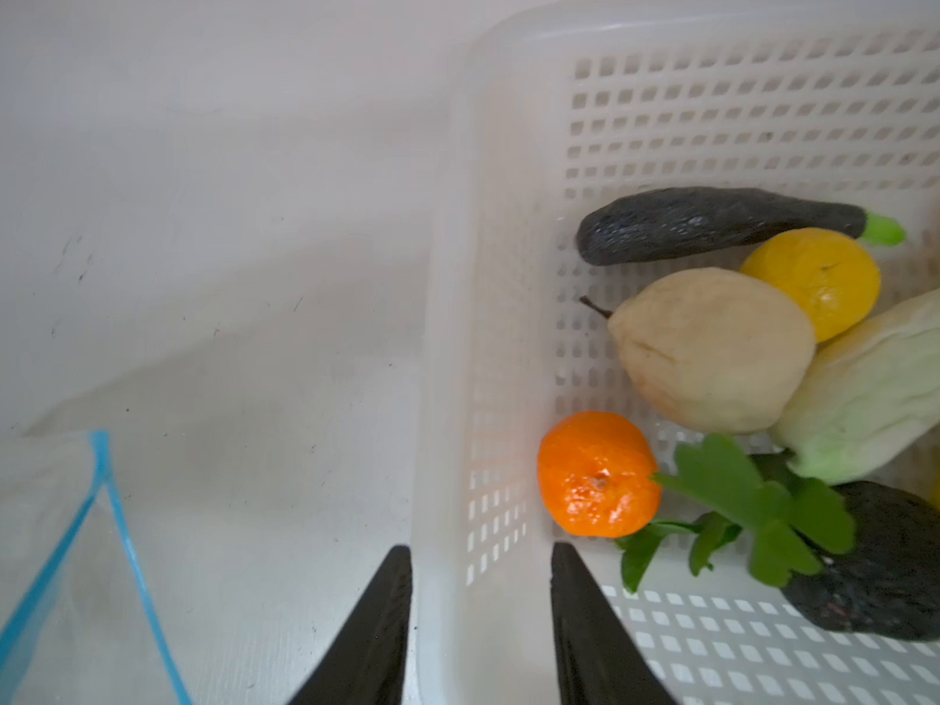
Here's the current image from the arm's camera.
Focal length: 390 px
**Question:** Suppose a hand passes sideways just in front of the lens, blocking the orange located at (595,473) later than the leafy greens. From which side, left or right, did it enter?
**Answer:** right

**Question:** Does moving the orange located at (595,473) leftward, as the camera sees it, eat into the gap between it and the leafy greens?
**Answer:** no

